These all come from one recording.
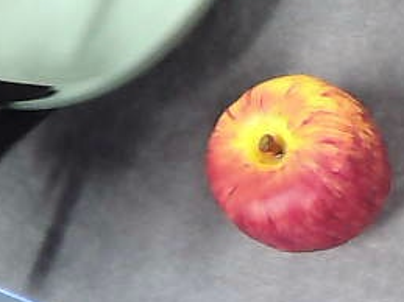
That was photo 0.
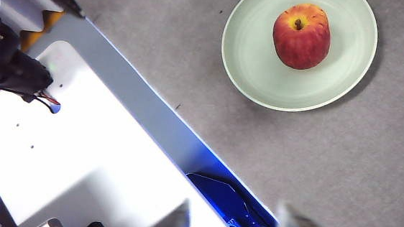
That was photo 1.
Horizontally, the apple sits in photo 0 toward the right.
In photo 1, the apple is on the right.
